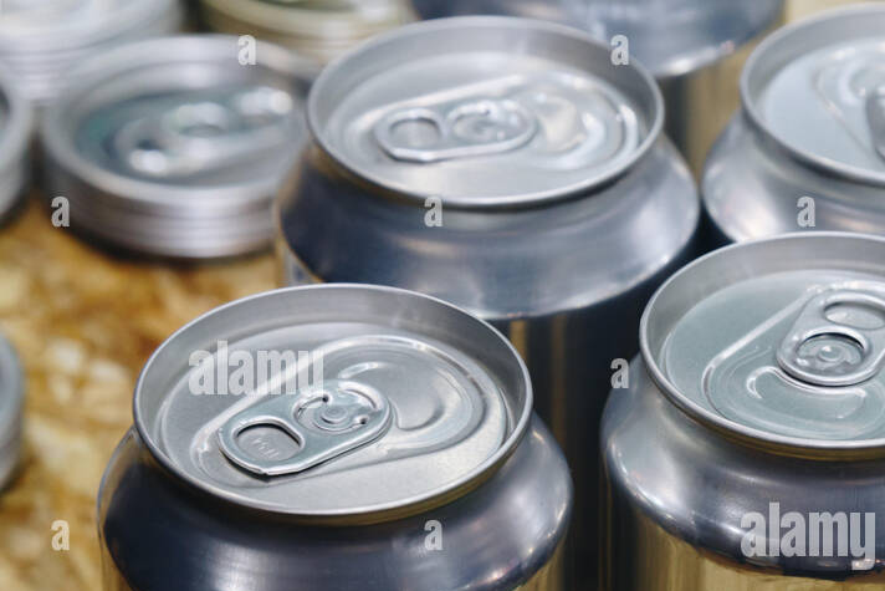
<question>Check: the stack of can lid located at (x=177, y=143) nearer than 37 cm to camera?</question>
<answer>No</answer>
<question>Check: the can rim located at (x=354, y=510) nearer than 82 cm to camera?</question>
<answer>Yes</answer>
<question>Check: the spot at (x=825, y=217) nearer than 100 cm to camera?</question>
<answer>Yes</answer>
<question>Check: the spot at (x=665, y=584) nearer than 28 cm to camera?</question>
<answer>No</answer>
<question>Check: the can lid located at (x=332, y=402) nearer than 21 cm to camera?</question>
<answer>No</answer>
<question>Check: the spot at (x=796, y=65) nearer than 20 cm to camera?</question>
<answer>No</answer>
